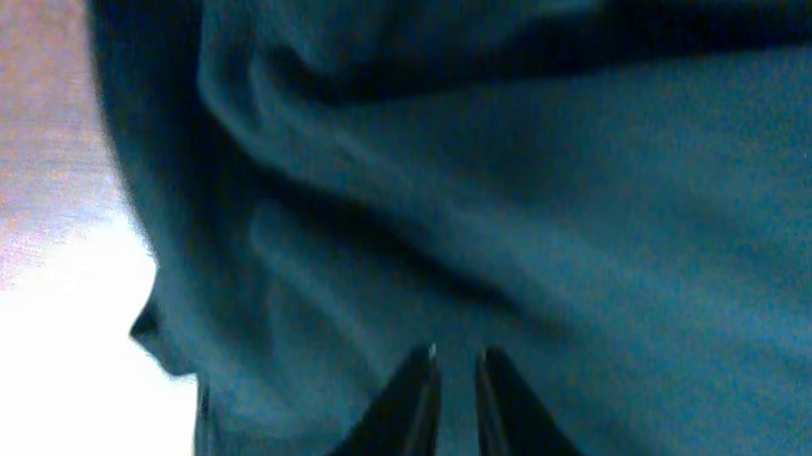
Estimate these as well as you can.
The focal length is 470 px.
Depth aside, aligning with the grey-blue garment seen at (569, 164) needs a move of 3.1 cm to the right and 3.4 cm up.
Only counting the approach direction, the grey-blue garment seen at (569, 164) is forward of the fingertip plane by 5.0 cm.
